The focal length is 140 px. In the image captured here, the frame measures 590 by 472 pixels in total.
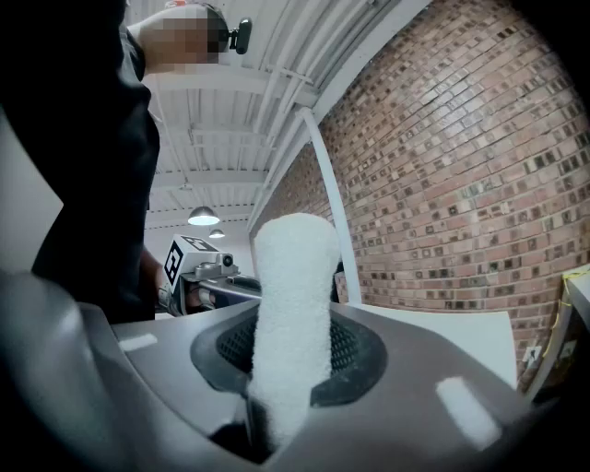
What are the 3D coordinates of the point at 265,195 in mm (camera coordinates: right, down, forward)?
(-650, -822, 3025)

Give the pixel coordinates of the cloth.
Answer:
(293, 268)

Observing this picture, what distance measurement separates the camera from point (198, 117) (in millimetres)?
1231

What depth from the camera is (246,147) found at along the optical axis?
2024 mm

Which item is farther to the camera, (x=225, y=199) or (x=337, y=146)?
(x=225, y=199)

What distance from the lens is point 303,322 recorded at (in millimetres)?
68

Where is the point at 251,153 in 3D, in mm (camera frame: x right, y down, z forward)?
(-745, -1378, 2174)

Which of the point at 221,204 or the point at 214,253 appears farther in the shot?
the point at 221,204

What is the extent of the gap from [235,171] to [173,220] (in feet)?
8.819

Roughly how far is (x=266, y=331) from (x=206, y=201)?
431.7 centimetres

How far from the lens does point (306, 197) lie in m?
1.653

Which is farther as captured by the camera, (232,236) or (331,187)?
(232,236)

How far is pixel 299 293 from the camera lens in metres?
0.073

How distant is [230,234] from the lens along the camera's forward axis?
5019 mm

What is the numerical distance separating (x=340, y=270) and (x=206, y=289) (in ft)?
3.695

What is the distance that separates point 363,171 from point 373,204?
25.5 cm

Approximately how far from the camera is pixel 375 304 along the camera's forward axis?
900 mm

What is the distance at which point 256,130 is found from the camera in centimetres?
146.1
